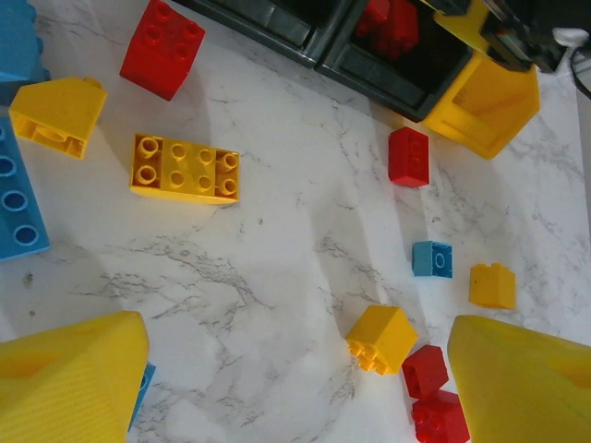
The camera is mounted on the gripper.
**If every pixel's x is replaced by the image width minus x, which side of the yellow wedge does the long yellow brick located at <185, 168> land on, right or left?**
left

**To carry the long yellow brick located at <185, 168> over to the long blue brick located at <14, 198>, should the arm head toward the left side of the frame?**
yes

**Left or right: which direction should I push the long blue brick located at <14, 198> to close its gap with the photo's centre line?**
right

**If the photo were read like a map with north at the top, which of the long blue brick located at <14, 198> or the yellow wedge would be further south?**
the long blue brick

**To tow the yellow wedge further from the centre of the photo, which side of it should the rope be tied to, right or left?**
left

